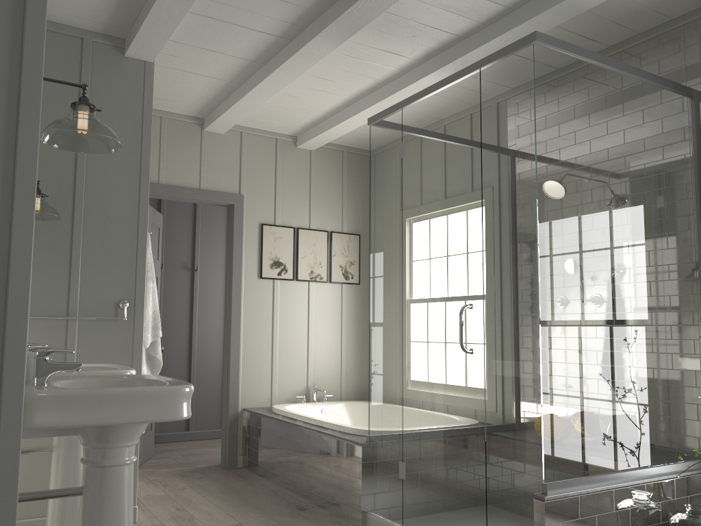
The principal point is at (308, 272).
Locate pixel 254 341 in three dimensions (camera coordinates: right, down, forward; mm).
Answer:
(-441, 564, 4952)

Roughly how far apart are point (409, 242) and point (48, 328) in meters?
1.99

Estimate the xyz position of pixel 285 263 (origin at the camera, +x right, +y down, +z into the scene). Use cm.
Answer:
(-20, -8, 513)

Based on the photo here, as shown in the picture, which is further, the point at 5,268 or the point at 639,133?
the point at 639,133

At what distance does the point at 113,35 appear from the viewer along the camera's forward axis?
3537mm

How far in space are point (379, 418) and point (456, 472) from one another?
0.63m

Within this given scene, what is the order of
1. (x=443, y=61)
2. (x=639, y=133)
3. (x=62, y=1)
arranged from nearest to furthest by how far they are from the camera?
(x=639, y=133) → (x=62, y=1) → (x=443, y=61)

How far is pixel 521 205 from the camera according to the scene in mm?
2568

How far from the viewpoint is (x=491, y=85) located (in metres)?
2.76

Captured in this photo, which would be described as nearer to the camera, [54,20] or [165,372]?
[54,20]

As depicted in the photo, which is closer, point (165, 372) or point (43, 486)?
point (43, 486)

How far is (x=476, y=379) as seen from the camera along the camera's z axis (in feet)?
8.97

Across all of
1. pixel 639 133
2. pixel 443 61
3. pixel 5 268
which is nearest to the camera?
pixel 5 268

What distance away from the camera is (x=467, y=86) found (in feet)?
9.53

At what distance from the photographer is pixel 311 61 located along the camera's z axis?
11.8 ft

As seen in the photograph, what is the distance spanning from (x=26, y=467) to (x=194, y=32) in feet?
8.38

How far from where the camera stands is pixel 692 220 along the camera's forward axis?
10.0 ft

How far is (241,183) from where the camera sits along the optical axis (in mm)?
5003

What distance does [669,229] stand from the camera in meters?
2.95

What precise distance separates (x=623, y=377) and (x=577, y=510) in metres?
0.65

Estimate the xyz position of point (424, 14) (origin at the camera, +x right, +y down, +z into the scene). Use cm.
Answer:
(62, -138, 324)

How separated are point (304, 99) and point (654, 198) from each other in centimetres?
247

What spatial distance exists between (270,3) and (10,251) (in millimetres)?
2151
